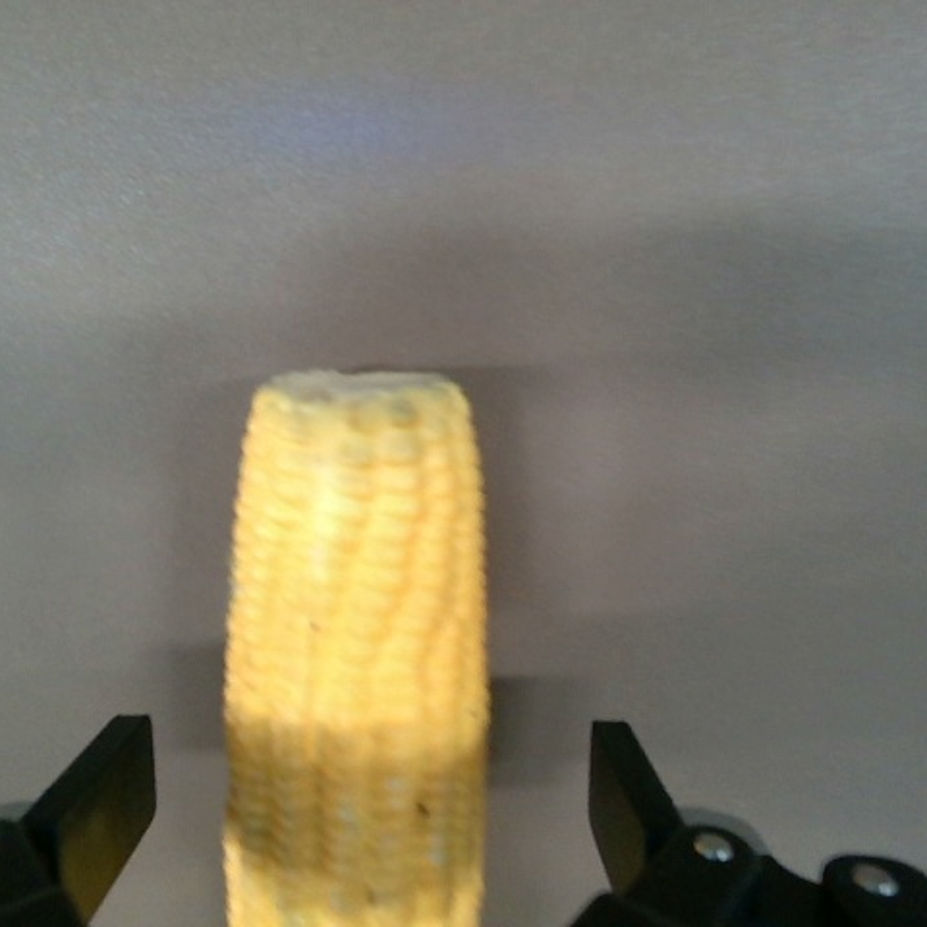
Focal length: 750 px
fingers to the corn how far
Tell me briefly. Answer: Close to 56 millimeters.
